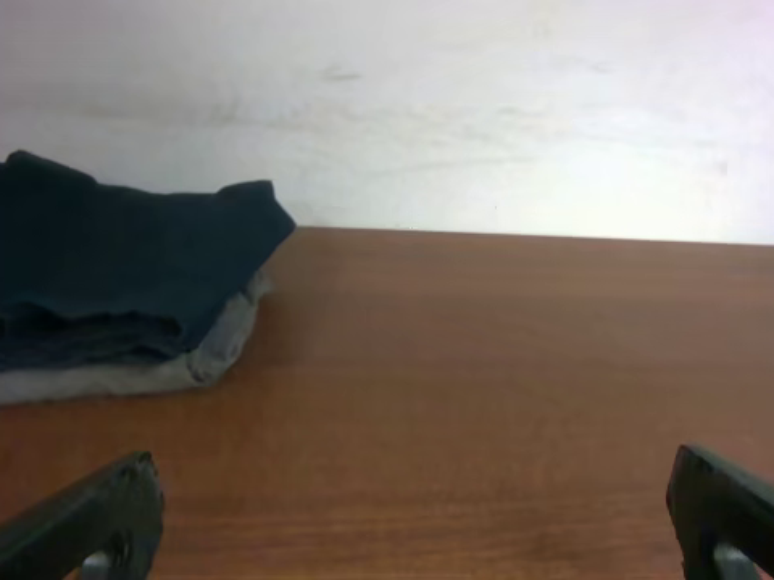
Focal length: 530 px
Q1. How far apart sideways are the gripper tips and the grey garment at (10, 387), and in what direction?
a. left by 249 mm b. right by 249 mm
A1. a

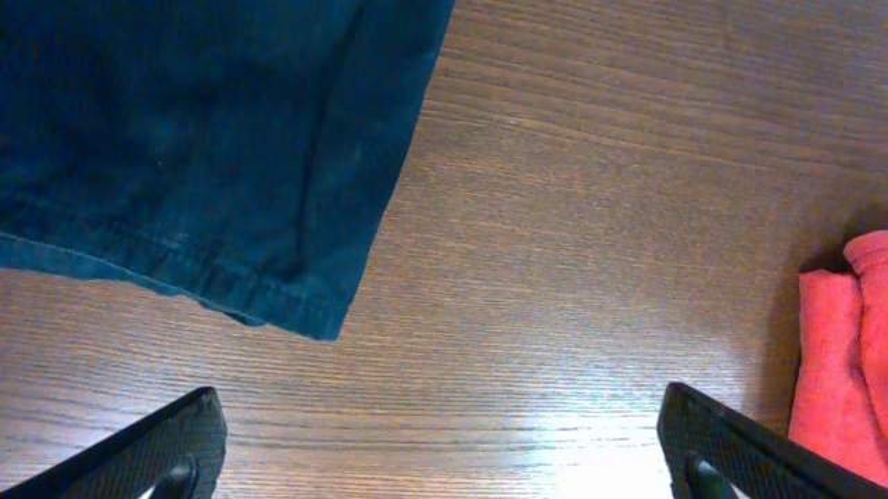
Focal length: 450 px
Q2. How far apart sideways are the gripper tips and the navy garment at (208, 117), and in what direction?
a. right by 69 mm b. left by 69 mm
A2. b

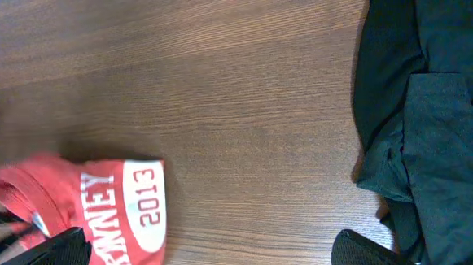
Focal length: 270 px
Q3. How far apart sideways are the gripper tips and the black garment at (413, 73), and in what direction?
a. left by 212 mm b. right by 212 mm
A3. b

